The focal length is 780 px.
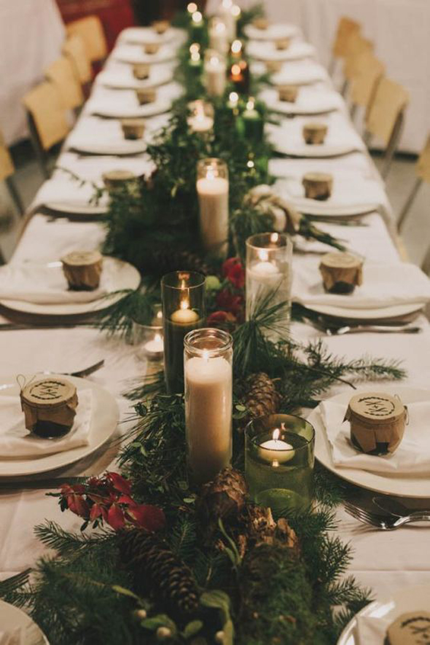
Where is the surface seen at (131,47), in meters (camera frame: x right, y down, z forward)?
(-0.41, -1.36, 3.88)

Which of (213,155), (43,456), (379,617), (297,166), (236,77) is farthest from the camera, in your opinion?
(236,77)

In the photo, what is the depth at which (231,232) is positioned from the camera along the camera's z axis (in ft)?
5.26

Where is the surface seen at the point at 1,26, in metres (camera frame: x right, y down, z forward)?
(-1.32, -1.83, 4.87)

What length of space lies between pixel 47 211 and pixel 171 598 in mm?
1426

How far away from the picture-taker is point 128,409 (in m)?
1.17

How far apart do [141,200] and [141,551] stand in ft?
3.44

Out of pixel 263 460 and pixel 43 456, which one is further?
pixel 43 456

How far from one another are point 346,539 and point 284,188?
128cm

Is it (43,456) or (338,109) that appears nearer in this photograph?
(43,456)

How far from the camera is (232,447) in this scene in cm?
102

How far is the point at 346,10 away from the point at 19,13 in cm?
210

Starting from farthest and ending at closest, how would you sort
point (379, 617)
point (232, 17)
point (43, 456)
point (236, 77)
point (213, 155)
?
point (232, 17) > point (236, 77) > point (213, 155) > point (43, 456) > point (379, 617)

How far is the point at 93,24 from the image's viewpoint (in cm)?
452

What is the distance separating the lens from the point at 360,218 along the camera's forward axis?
1930 millimetres

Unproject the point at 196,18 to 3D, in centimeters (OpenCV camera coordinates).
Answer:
(-9, -143, 369)

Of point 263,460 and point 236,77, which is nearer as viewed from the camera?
point 263,460

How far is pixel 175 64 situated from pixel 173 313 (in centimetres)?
263

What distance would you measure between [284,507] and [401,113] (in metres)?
2.20

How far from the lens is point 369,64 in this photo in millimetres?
3375

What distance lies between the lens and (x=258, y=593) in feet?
2.31

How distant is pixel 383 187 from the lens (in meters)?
2.21

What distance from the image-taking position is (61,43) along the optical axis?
17.8ft
